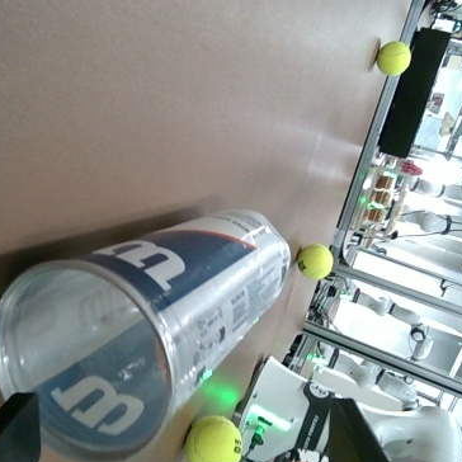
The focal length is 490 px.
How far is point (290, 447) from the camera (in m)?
0.91
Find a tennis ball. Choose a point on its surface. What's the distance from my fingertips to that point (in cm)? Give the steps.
Where the fingertips would meet: at (185, 425), depth ≈ 16.4 cm
Tennis ball: at (213, 446), depth ≈ 54.8 cm
Forward = object depth - fingertip depth = 54.8 - 16.4 = 38.4 cm
Right of the fingertips ≈ 0.8 cm
Down from the fingertips ≈ 16.9 cm
Straight-line distance = √(forward² + right² + down²) = √(38.4² + 0.8² + 16.9²) = 42.0 cm
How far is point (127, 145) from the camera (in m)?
0.23
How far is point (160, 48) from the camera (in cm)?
22.7
